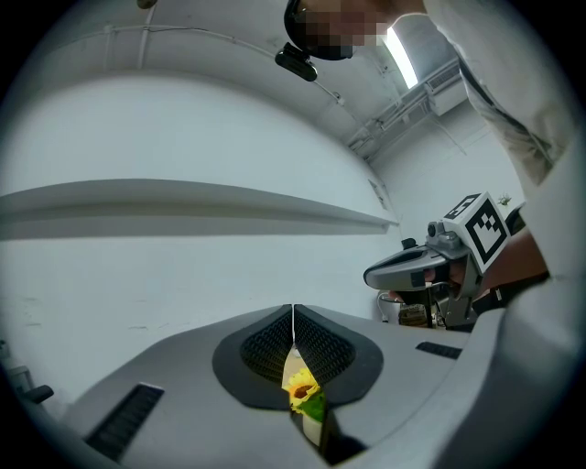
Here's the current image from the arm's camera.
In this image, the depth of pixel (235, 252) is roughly 0.582 m.
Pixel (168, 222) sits 0.447 m from the camera.
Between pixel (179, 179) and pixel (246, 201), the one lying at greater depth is pixel (246, 201).
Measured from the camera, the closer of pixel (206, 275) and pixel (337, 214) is pixel (206, 275).
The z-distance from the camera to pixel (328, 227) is 1.052 m.
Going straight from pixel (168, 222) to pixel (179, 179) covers 0.190 m.
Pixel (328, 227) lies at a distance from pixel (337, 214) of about 0.157 m.
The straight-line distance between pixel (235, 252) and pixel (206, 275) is 0.157 m.
